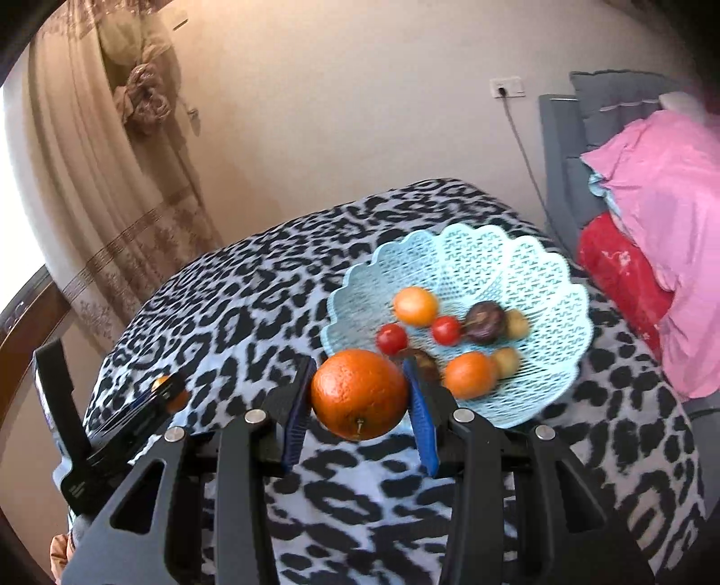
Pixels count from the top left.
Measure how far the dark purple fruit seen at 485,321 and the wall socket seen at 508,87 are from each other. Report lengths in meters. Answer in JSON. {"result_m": 1.273}
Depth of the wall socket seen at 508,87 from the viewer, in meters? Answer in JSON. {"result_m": 0.834}
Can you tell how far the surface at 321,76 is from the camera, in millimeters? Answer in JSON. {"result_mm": 863}
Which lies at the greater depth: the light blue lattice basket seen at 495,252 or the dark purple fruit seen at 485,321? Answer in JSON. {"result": "light blue lattice basket"}
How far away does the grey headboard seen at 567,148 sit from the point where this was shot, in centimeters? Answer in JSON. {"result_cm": 84.3}
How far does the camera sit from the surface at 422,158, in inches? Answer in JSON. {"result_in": 42.0}
